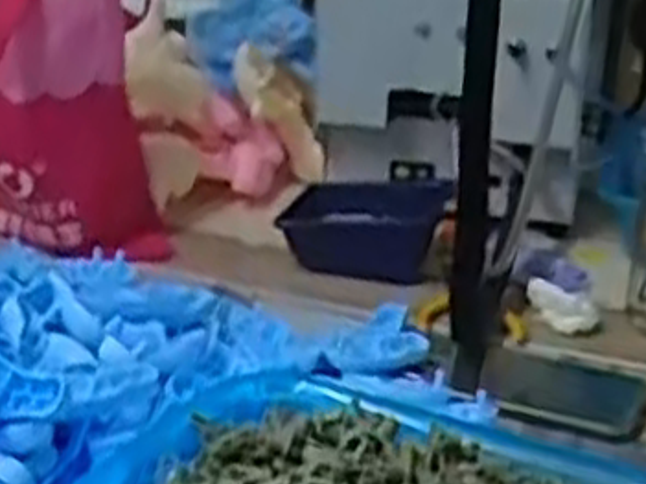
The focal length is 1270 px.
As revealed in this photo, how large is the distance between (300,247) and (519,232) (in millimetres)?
213

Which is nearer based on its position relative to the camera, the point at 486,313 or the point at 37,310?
the point at 37,310

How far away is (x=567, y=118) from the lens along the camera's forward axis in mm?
988

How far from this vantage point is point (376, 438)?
59.8 centimetres

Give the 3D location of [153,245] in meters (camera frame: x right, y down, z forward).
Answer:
(-0.135, 0.003, 1.024)

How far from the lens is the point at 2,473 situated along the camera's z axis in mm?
612

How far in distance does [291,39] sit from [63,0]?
310 mm

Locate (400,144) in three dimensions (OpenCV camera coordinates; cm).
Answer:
(6.8, -8.5, 111.3)

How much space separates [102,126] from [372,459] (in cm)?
49.7

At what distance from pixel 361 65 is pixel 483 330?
37.0 cm

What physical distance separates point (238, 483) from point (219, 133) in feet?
2.081

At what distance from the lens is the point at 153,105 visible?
3.844ft

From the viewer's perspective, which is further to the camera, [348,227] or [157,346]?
[348,227]

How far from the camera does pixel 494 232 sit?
1020mm

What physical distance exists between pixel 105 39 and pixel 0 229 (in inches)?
6.98

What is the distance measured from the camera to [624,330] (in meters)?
0.891

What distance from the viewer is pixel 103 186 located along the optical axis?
100.8 centimetres

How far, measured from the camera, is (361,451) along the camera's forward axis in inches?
23.13

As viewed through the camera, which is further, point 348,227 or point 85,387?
point 348,227

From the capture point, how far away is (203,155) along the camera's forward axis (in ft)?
3.773

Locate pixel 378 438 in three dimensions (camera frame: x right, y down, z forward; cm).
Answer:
(2.6, 9.3, 60.0)

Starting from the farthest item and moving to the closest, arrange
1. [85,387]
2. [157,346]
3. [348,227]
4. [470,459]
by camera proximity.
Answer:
[348,227] → [157,346] → [85,387] → [470,459]

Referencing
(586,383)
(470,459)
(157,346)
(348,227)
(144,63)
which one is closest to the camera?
(470,459)
